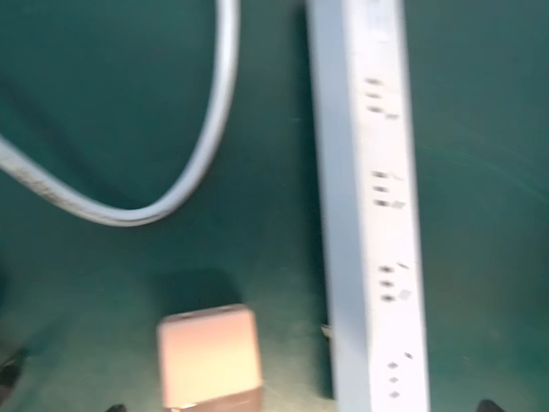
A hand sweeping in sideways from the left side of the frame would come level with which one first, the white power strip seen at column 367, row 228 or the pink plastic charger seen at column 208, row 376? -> The pink plastic charger
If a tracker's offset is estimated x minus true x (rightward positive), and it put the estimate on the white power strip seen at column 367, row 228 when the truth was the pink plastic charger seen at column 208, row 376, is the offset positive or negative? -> Positive
